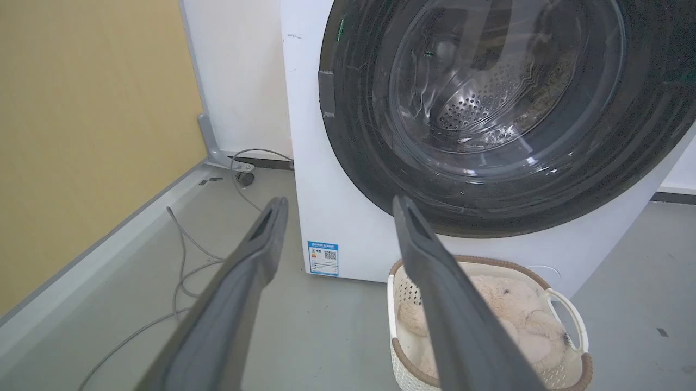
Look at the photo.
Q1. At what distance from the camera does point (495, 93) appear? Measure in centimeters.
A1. Approximately 42.2 centimeters.

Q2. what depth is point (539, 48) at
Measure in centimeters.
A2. Approximately 37.0 centimeters.

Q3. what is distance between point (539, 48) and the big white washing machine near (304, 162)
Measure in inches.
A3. Approximately 15.8 inches.

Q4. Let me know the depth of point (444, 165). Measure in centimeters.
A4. Approximately 46.9 centimeters.

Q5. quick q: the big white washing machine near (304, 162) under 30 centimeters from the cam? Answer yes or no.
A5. No.

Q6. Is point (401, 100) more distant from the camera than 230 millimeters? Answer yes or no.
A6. Yes.

